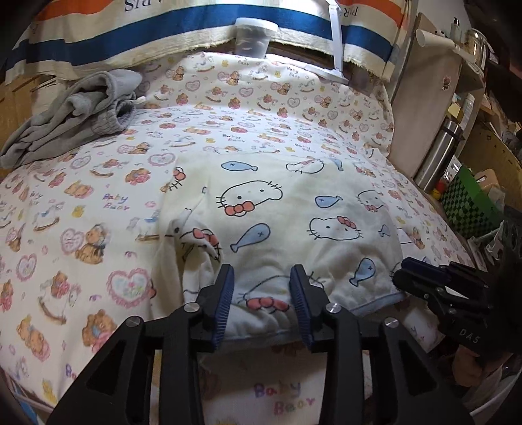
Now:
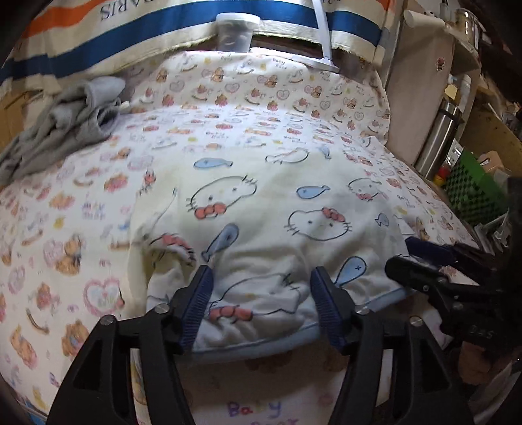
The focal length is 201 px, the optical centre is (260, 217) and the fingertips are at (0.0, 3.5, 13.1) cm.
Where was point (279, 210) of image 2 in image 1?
[301, 216]
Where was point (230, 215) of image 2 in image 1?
[259, 214]
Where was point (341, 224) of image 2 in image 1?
[353, 230]
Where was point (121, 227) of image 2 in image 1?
[148, 220]
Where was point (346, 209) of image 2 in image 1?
[356, 218]
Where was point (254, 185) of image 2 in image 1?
[279, 191]
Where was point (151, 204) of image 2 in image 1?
[181, 200]
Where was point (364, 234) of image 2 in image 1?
[372, 241]
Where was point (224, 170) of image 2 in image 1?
[250, 174]
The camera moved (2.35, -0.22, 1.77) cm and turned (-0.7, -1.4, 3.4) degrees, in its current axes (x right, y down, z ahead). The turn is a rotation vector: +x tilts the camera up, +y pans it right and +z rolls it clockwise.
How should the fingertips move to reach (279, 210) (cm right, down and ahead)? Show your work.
In image 1: (301, 216)
Lens distortion: small
Without the rotation = (301, 216) rotated by (0.7, 1.4, -3.4) degrees = (306, 211)
Parallax in x = 306 - 279 = 27 px
Pixels from centre = 306 - 260 = 46 px
Depth = (focal length * move right - pixels from centre * move ahead) / parallax = (201 * 2.35 - 46 * 1.77) / 27 = (472.35 - 81.42) / 27 = 390.93 / 27 = 14.5 cm
Right of the camera = (x - centre x) * depth / focal length = (279 - 260) * 14.5 / 201 = 1.4 cm
Down from the camera = (y - centre y) * depth / focal length = (210 - 217) * 14.5 / 201 = -0.5 cm
Offset = (right, down, depth) - fingertips = (1.4, -0.5, 14.5) - (0.0, 3.5, 13.1) = (1.4, -4.0, 1.4) cm
If I closed now, would that point be between the fingertips? no
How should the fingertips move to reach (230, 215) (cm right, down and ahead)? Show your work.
In image 1: (259, 214)
Lens distortion: small
Without the rotation = (259, 214) rotated by (0.7, 1.4, -3.4) degrees = (264, 211)
Parallax in x = 264 - 230 = 34 px
Pixels from centre = 264 - 260 = 4 px
Depth = (focal length * move right - pixels from centre * move ahead) / parallax = (201 * 2.35 - 4 * 1.77) / 34 = (472.35 - 7.08) / 34 = 465.27 / 34 = 13.7 cm
Right of the camera = (x - centre x) * depth / focal length = (230 - 260) * 13.7 / 201 = -2.0 cm
Down from the camera = (y - centre y) * depth / focal length = (215 - 217) * 13.7 / 201 = -0.1 cm
Offset = (right, down, depth) - fingertips = (-2.0, -0.1, 13.7) - (0.0, 3.5, 13.1) = (-2.0, -3.6, 0.6) cm
If I closed now, would that point be between the fingertips? no
